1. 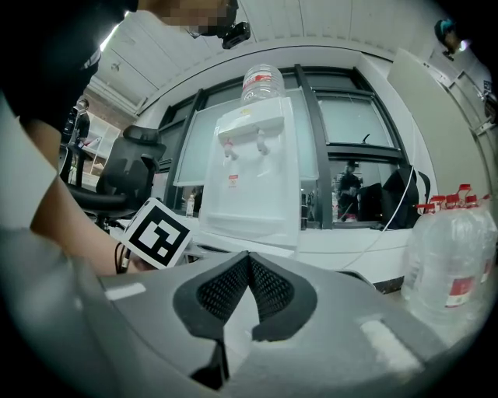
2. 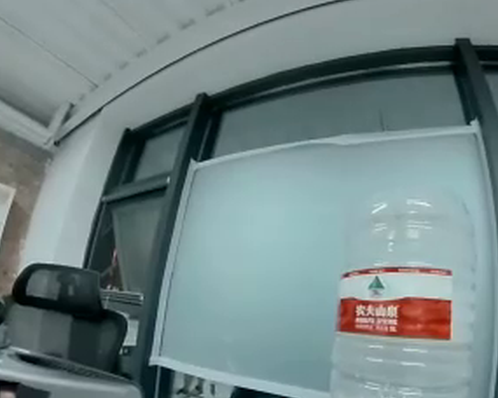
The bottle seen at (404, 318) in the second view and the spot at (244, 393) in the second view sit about 107.0 cm from each other.
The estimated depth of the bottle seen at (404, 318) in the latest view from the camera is 28.4 cm.
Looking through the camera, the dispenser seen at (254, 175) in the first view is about 33.8 cm away.
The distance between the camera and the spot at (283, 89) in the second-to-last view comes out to 46.3 cm.
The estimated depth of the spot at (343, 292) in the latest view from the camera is 38.8 cm.
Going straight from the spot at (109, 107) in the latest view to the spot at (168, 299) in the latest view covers 175.3 cm.
